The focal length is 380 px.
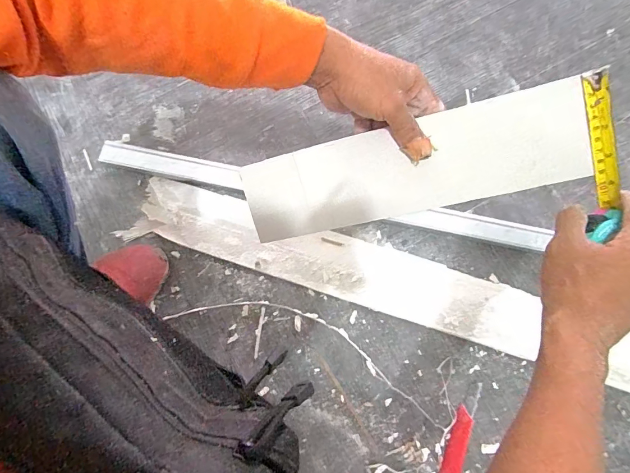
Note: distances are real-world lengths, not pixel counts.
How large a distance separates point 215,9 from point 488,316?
55.4 centimetres

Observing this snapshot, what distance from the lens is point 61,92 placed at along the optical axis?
0.667m

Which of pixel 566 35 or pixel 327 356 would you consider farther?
pixel 566 35

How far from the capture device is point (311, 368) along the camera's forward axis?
58.3 cm

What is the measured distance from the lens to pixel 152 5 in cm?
25.7

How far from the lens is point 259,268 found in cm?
60.5

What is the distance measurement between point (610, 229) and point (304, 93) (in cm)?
51.1

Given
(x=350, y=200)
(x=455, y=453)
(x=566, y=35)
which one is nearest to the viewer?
(x=350, y=200)

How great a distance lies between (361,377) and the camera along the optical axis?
583 millimetres

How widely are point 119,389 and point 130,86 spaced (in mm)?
644

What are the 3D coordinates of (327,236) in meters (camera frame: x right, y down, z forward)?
(0.020, 0.000, 0.617)

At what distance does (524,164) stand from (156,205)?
0.533 m

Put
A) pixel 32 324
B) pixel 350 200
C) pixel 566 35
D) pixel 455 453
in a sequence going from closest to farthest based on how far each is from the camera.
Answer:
1. pixel 32 324
2. pixel 350 200
3. pixel 455 453
4. pixel 566 35

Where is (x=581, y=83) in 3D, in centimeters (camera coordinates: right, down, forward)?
(23.0, -13.2, 32.6)

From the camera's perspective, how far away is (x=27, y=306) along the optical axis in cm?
18.1

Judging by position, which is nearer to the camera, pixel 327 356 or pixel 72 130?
pixel 327 356

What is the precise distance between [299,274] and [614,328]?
1.333 ft

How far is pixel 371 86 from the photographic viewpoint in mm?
322

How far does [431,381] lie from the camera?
23.02 inches

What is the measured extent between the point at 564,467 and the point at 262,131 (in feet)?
1.949

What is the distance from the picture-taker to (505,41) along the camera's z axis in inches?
27.57

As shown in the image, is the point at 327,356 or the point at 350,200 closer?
the point at 350,200

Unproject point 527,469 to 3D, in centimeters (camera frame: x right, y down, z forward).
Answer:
(14.1, 15.4, 24.9)
